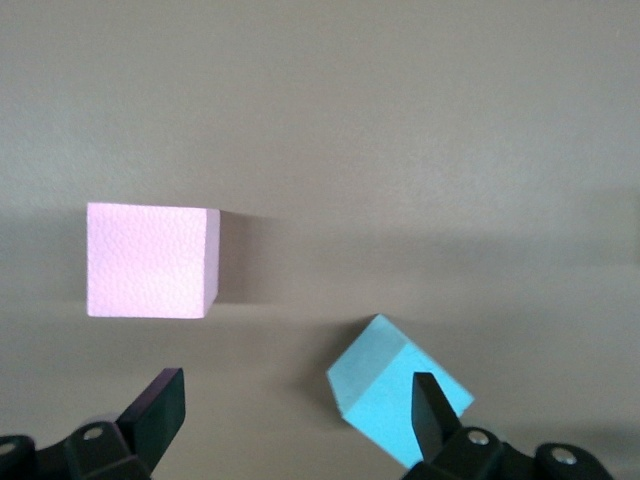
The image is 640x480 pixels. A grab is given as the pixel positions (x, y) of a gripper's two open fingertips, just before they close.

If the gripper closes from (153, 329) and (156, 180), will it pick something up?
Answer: Yes

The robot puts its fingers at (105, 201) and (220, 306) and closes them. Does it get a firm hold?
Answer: Yes

